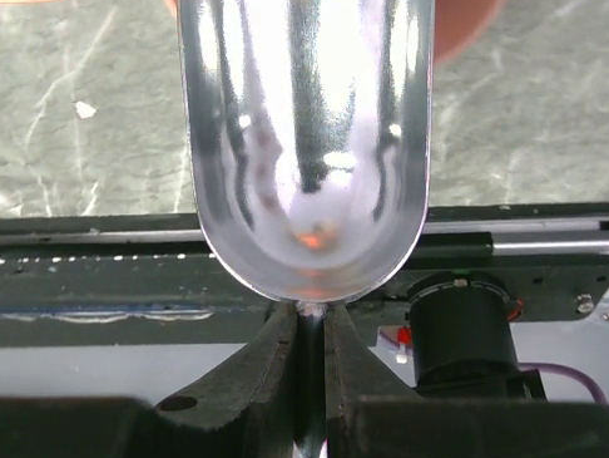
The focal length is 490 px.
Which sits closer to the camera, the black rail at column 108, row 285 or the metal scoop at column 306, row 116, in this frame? The metal scoop
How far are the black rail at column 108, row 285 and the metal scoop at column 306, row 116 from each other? 28.3 cm
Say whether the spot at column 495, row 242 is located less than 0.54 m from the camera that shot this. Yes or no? Yes
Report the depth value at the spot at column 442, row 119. 22.7 cm
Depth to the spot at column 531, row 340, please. 38.2 cm
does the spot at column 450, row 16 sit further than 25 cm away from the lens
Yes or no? No
